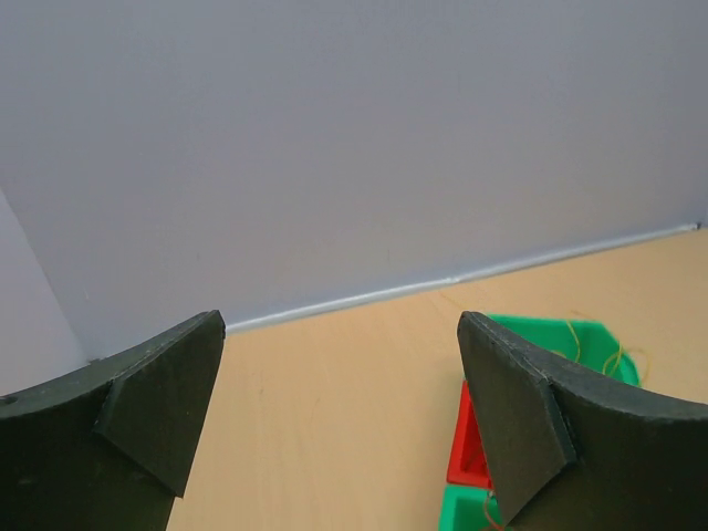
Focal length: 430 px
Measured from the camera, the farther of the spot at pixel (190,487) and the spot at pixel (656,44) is the spot at pixel (656,44).
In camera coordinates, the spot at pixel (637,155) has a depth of 0.771 m.
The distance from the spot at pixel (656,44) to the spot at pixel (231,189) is 0.709 m.
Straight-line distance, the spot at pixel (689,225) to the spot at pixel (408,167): 0.627 m.
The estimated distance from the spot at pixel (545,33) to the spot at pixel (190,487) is 0.760 m.
